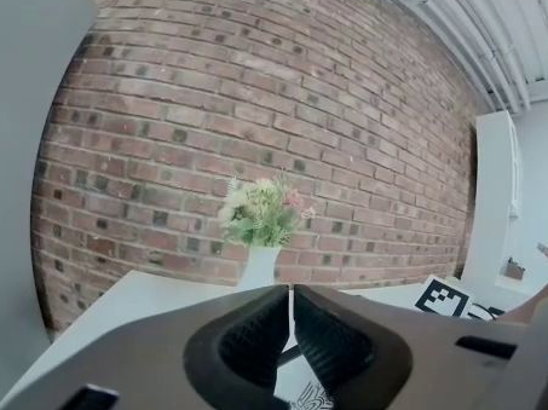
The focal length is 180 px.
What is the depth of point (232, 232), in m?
0.301
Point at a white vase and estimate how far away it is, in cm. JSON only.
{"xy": [258, 276], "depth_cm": 30.7}
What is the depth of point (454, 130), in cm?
97.3
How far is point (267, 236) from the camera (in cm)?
29.7
